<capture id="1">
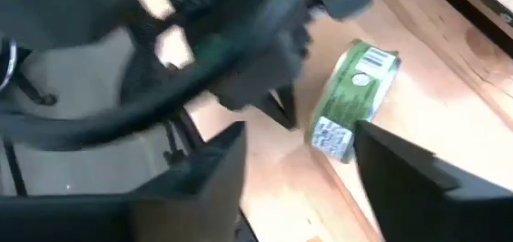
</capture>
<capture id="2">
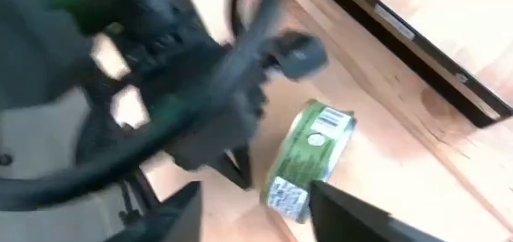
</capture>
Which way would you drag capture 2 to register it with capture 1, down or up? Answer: up
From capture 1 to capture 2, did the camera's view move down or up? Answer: up
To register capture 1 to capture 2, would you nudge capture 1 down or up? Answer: down
